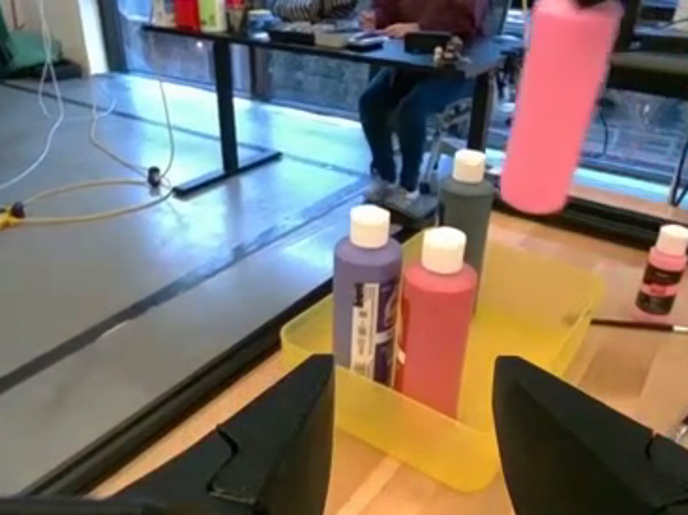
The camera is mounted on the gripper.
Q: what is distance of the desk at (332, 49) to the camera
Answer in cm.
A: 220.8
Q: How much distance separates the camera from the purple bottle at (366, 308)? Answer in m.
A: 0.429
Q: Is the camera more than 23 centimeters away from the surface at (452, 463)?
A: Yes.
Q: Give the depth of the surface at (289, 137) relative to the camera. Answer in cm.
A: 379.7
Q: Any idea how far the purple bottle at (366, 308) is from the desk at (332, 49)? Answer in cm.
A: 194.5
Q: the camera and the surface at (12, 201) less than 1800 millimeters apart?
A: No.
